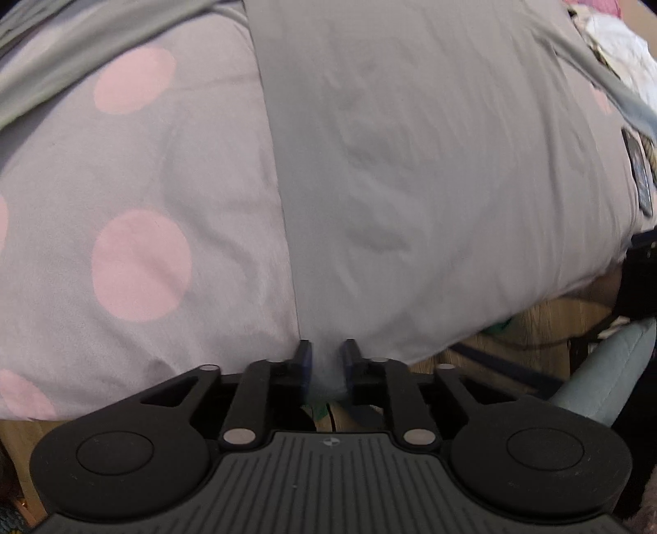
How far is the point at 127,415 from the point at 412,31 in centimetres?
34.7

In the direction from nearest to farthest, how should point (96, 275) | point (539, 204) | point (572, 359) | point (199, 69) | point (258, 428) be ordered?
point (258, 428) < point (96, 275) < point (199, 69) < point (539, 204) < point (572, 359)

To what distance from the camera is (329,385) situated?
0.190 m

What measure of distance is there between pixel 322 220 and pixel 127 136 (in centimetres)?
15.9

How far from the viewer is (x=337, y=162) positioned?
0.198 metres

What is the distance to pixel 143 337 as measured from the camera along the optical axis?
0.548 feet

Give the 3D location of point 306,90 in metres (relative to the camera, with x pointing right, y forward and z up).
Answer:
(-0.018, 0.197, 0.135)

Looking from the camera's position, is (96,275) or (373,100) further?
(373,100)

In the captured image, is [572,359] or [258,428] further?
[572,359]

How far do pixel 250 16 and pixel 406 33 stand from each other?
0.147m

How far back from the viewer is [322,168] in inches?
7.73

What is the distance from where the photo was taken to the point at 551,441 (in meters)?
0.050

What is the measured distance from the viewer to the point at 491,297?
0.222 m

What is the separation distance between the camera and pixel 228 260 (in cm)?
18.3

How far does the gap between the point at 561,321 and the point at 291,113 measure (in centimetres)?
110.8

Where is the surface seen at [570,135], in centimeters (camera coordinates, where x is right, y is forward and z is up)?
(29.9, 26.5, 17.3)

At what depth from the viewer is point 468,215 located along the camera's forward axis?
0.719 feet

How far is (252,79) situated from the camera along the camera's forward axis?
0.191 metres

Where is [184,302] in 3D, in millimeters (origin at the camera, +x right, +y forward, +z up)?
(-91, 176, -17)

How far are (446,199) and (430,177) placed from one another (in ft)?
0.068

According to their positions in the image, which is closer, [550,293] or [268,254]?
[268,254]

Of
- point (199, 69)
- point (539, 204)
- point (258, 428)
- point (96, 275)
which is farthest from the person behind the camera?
point (539, 204)

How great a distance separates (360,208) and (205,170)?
106 mm
